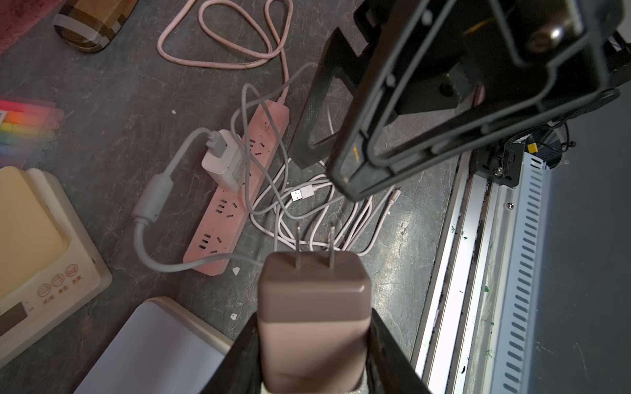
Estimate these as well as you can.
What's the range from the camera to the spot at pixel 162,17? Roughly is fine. Its depth is about 38 cm.
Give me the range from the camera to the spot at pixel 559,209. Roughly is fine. Its depth is about 33 cm.
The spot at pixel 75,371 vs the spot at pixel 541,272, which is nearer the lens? The spot at pixel 75,371 is closer to the camera.
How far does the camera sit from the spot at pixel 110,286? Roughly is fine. 26 cm from the camera.
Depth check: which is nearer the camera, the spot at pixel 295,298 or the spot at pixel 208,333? The nearer one is the spot at pixel 295,298.
